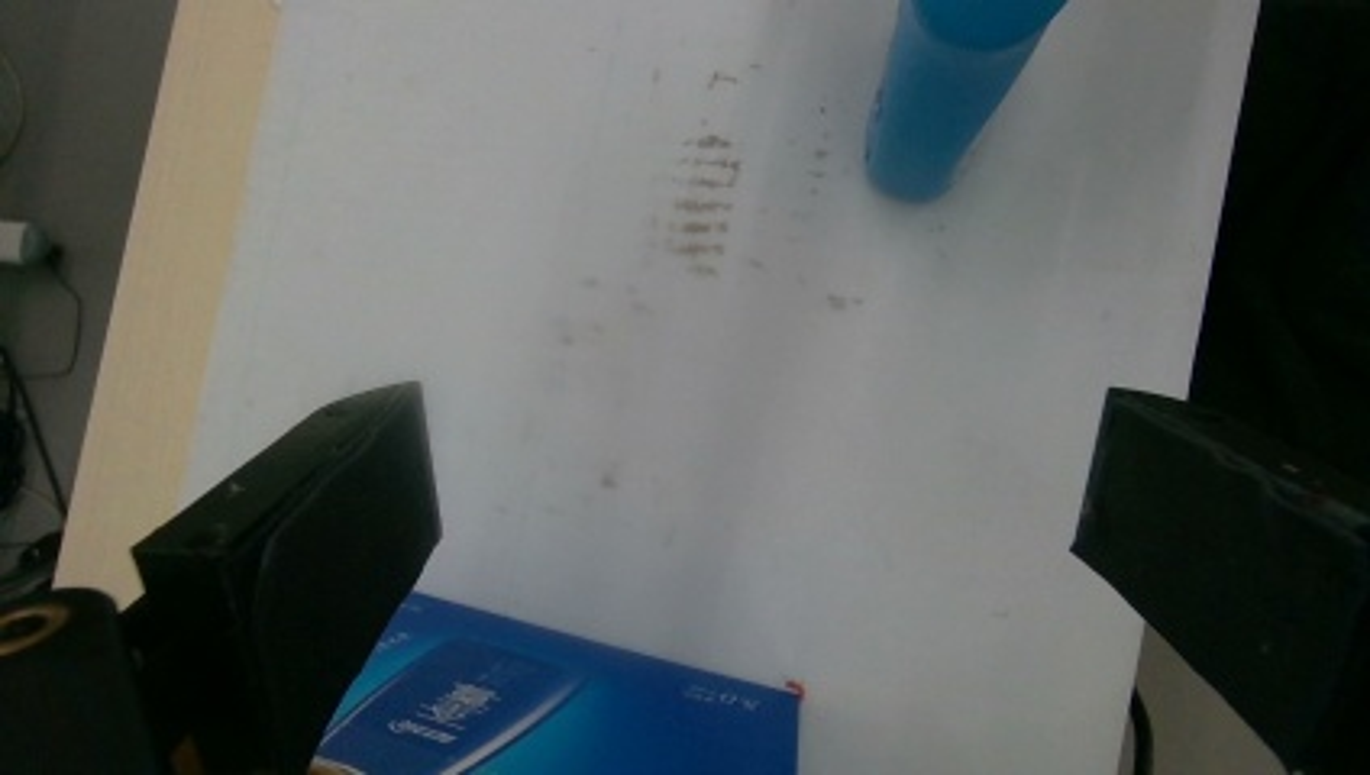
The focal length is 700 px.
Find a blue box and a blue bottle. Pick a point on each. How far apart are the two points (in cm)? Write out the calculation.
Blue box: at (486, 695), depth ≈ 26.6 cm
Blue bottle: at (964, 43), depth ≈ 19.9 cm
Difference across the image ≈ 26.7 cm
Depth difference = 26.6 − 19.9 = 6.7 cm
Straight-line distance = √(difference across the image² + depth difference²) = √(26.7² + 6.7²) = 27.5 cm
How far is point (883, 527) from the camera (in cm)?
33.0
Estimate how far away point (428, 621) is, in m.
0.329
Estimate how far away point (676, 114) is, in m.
0.359
